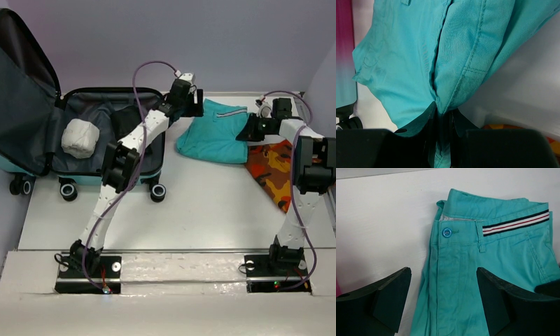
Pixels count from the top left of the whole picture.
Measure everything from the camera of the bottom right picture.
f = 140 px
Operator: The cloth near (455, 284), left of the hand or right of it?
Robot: right
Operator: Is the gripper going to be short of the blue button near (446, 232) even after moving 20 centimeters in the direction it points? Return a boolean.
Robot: False
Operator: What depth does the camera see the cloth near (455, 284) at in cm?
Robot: 21
